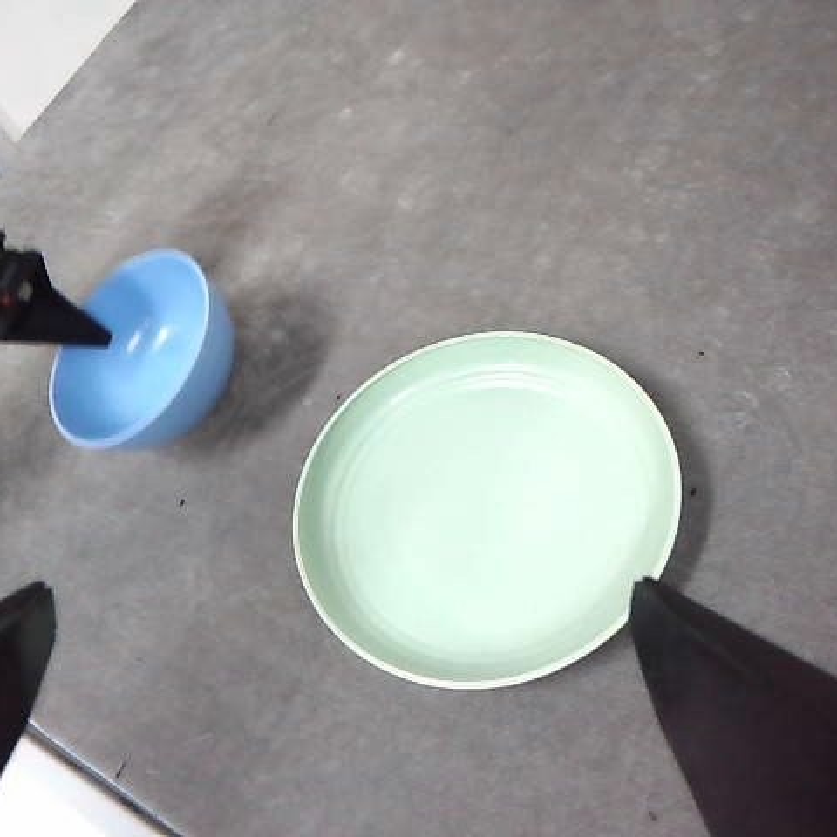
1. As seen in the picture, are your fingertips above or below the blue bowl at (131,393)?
Below
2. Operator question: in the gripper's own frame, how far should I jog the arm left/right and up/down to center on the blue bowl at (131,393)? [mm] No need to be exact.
Left: 145 mm and down: 110 mm
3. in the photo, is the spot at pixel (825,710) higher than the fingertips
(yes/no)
No
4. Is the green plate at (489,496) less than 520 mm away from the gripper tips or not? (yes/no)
Yes
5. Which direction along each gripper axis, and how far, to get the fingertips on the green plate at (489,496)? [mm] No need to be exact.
Right: 78 mm, down: 119 mm and forward: 270 mm
